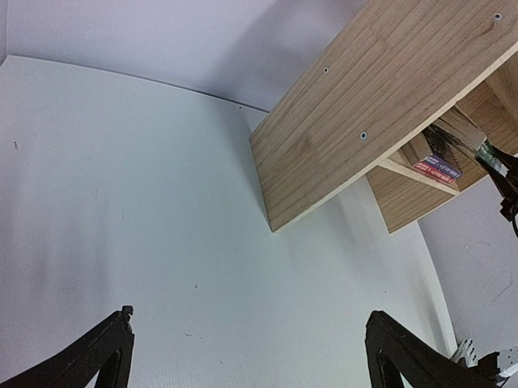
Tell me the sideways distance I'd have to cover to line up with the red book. right by 0.264 m
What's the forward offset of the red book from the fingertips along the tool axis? 0.281 m
